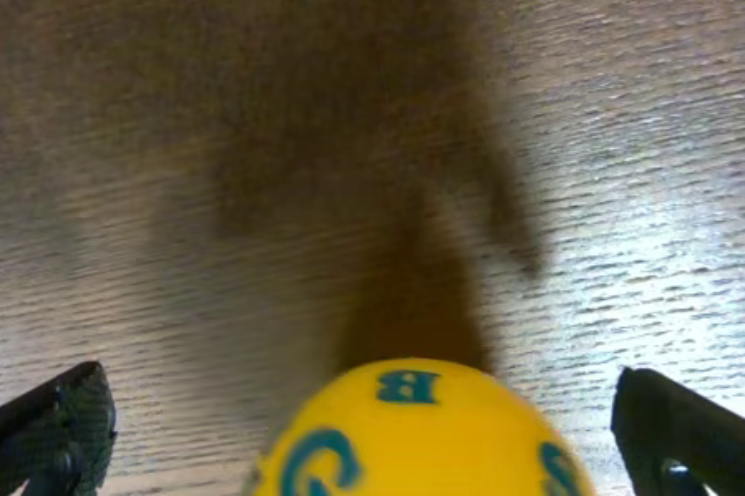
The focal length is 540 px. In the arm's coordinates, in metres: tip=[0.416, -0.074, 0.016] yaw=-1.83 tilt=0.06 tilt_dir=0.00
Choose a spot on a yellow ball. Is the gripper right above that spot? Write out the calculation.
Yellow ball: at (417, 428)
Going straight down, the gripper lands at: (372, 313)
Gap right in the image ≈ 0.007 m
Gap up in the image ≈ 0.009 m (measured in the arm's xy plane; from this camera angle, the point appears below the landing spot)
Image right, in the arm's axes = (cos(yaw), sin(yaw)) = (cos(-1.83), sin(-1.83)) = (-0.256, -0.967)
Image up, in the arm's axes = (-sin(yaw), cos(yaw)) = (0.967, -0.256)
Move = gap right × image right + gap up × image up = 0.007 × (-0.256, -0.967) + 0.009 × (0.967, -0.256) = (0.007, -0.009) m
New position = tip + move = (0.416, -0.074) + (0.007, -0.009) = (0.423, -0.083) m
Length of the move = √(0.007² + (-0.009)²) = 0.011 m
Lined up (within 0.02 m)? 0.011 < 0.02, so yes
